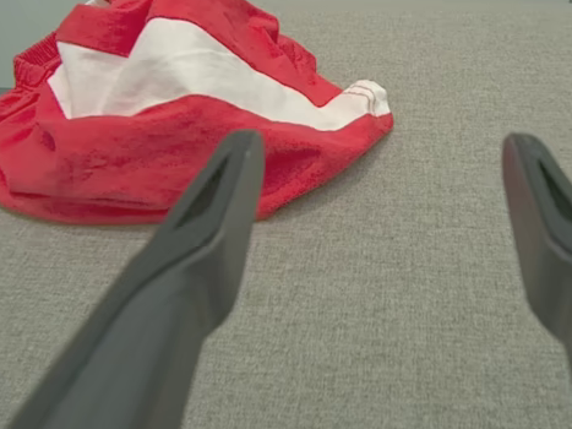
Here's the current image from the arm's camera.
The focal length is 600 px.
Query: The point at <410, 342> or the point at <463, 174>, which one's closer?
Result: the point at <410, 342>
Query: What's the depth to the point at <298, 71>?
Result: 33.5 centimeters
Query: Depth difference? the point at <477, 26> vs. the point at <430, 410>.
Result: 19.6 centimeters
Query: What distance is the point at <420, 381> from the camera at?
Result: 21.6 centimeters
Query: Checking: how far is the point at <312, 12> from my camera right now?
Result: 44.4 centimeters
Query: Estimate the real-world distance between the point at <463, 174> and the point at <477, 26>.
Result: 17.7 centimeters
